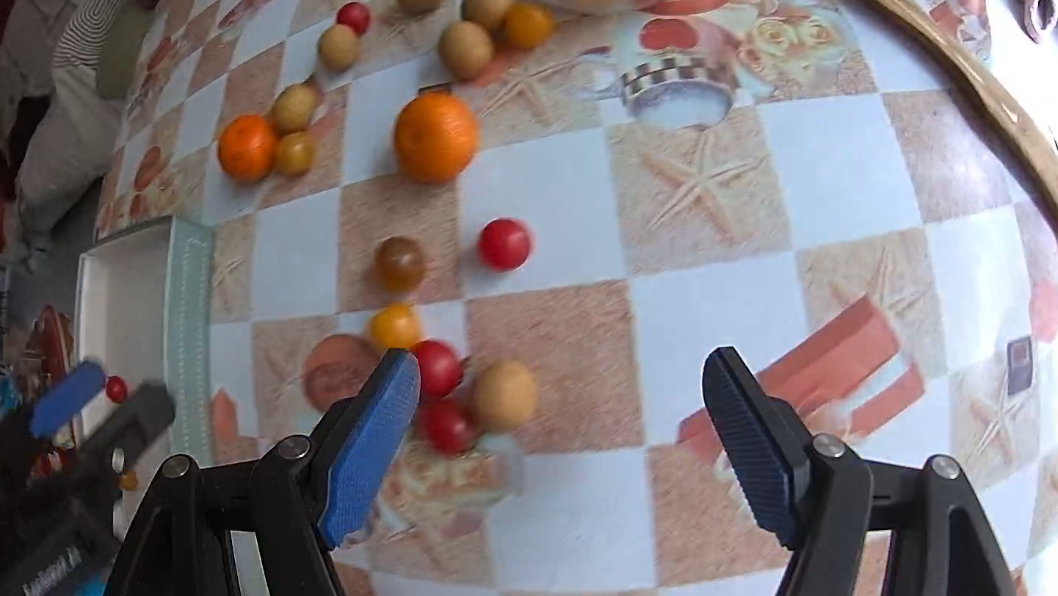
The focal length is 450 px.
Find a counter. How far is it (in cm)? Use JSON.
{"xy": [718, 192], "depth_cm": 16.7}
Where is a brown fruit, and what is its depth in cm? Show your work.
Pixel: (505, 396)
Edge pixels: (471, 397), (537, 397)
Size in the image = 537 − 471 = 66 px
Physical size ≈ 2.2 cm
Depth = focal length × physical size / size in the image = 450 × 2.2 / 66 = 15.0 cm
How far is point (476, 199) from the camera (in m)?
0.187
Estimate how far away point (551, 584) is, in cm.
14.3
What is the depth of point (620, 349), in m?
0.161
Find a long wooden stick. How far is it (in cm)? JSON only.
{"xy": [901, 16], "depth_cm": 15.4}
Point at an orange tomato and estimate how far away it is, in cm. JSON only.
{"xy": [529, 25], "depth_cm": 18.6}
